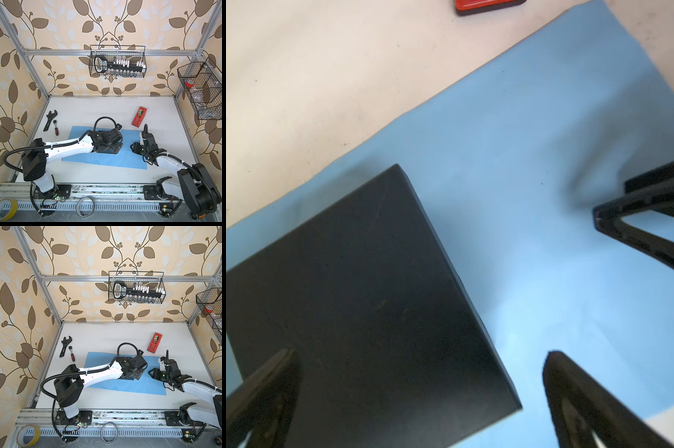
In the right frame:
Input: Before grasping the dark gift box at pixel 360,302, should you move the gripper right? True or false?
Output: false
Input: how far forward must the claw go to be level with the paper at pixel 530,155
Use a full sentence.
Output: Depth-wise, along the approach, the paper at pixel 530,155 lies in front of the fingers by 0.137 m.
Input: Report the horizontal and vertical correction that brings the gripper in line with the paper at pixel 530,155. Use a full sentence.
Output: Depth aside, aligning with the paper at pixel 530,155 needs a move of 0.088 m to the right and 0.044 m up.
Input: Forward distance along the gripper's axis, fingertips to the dark gift box at pixel 360,302? Use a full sentence.
Output: Looking down the gripper's axis, the fingertips are behind the dark gift box at pixel 360,302 by 0.040 m.
